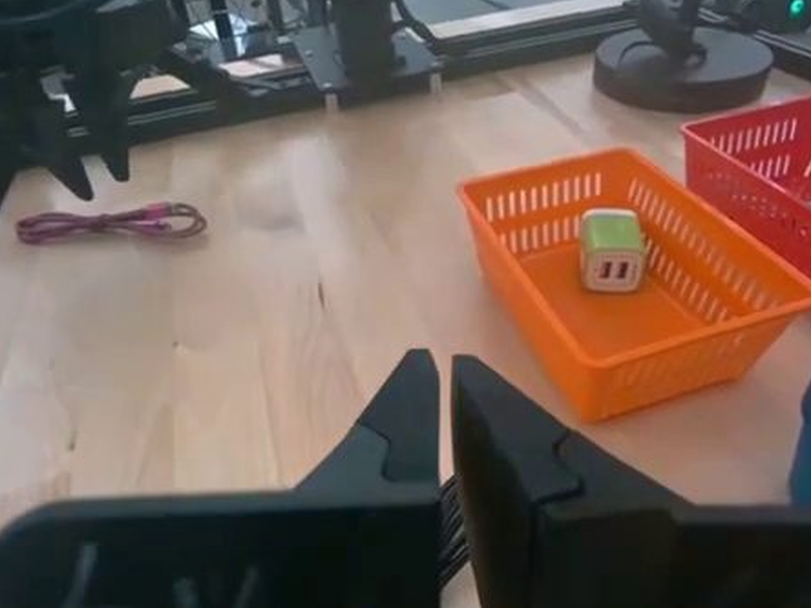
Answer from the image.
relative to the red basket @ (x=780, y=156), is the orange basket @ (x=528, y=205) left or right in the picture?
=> left
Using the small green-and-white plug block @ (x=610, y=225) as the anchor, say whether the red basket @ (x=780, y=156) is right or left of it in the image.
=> right
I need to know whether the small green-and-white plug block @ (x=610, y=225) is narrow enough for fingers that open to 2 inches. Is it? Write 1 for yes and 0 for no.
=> 1
